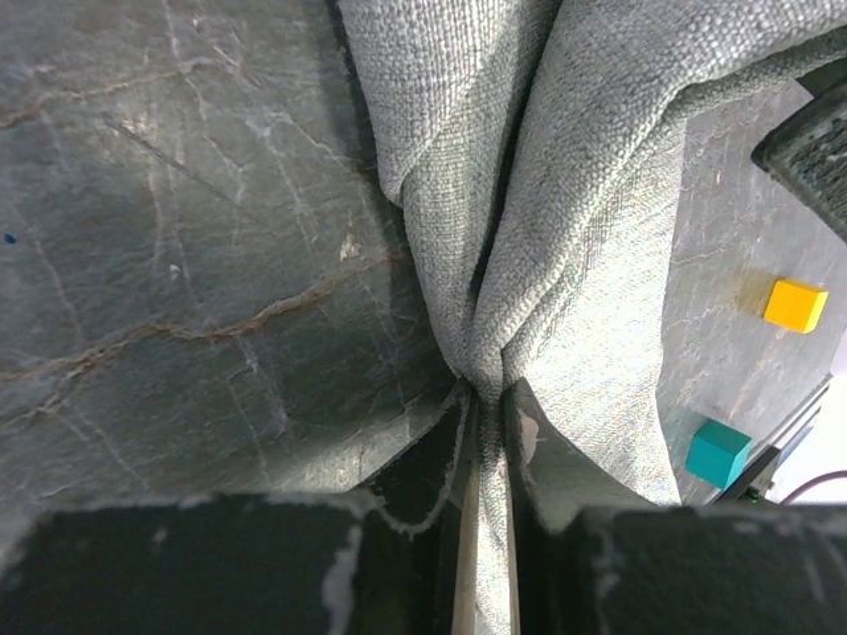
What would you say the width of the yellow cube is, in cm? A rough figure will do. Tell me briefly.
About 3 centimetres.
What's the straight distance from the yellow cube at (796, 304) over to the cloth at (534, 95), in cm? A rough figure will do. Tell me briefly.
roughly 29 centimetres
